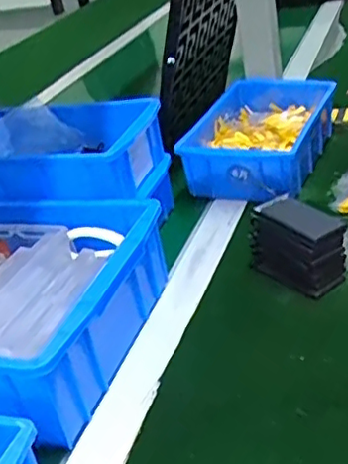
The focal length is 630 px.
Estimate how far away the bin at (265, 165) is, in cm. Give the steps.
Edge pixels: (176, 143), (325, 142)
Actual size ~ 17.8 cm
Apparent size = sqrt((325 - 176)**2 + (143 - 142)**2) = 149 px
Distance from the camera = focal length * actual size / apparent size = 630 * 17.8 / 149 = 75.3 cm
